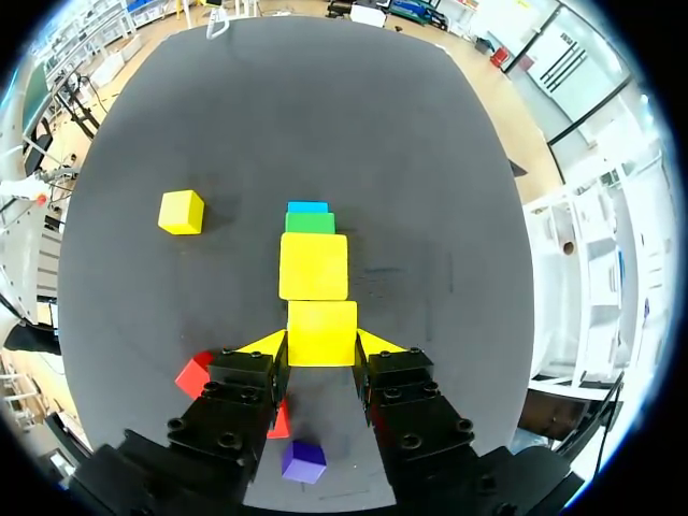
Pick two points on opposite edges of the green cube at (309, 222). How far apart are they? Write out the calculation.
Actual span ≈ 2.9 cm
Opposite edges: (285, 221), (334, 223)
Span in pixels = √((334 − 285)² + (223 − 221)²) = 49 px
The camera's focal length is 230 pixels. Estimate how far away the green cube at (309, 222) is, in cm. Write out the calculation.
Depth = focal length × actual span ÷ span in pixels = 230 × 2.9 ÷ 49 = 13.6 cm
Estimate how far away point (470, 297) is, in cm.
20.2
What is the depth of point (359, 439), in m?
0.16
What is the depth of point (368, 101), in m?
0.24
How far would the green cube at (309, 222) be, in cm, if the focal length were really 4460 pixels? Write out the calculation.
Depth = focal length × actual span ÷ span in pixels = 4460 × 2.9 ÷ 49 = 264.0 cm
